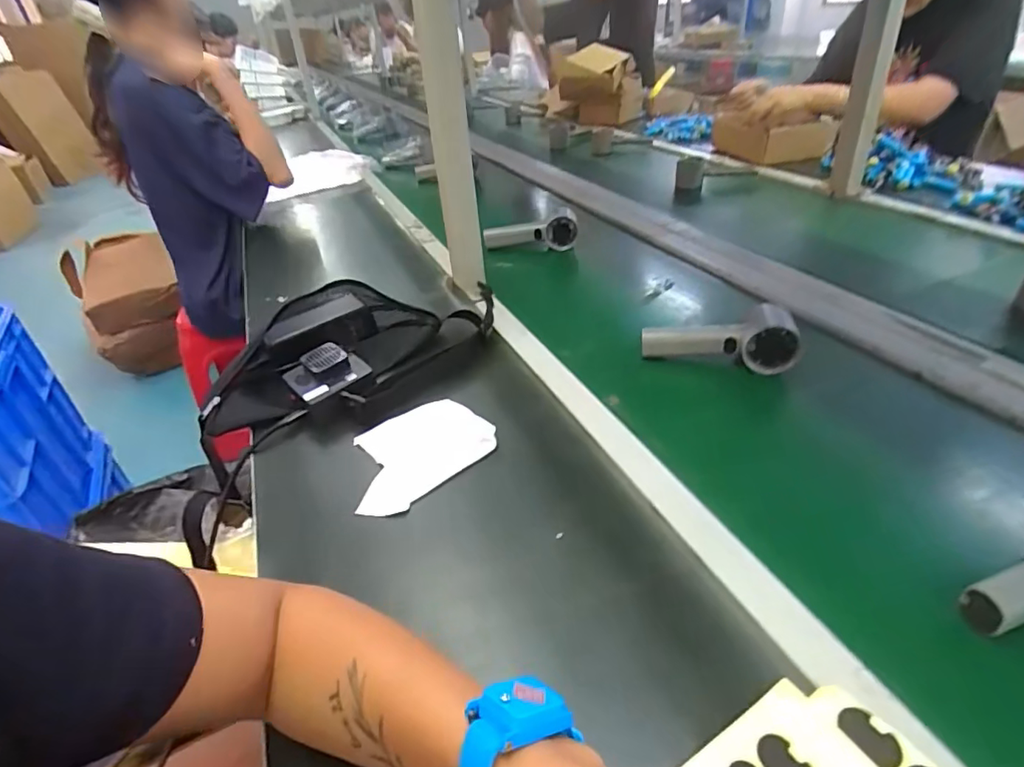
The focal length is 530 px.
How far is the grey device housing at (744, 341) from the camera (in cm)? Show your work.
Edges: (645, 358), (797, 327)
Actual size ≈ 16.8 cm
Apparent size = sqrt((797 - 645)^2 + (358 - 327)^2) = 155 px
Depth = focal length * actual size / apparent size = 530 * 16.8 / 155 = 57.4 cm
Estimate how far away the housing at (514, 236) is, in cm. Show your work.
Edges: (485, 247), (578, 230)
Actual size ≈ 16.1 cm
Apparent size = sqrt((578 - 485)^2 + (247 - 230)^2) = 95 px
Depth = focal length * actual size / apparent size = 530 * 16.1 / 95 = 89.8 cm
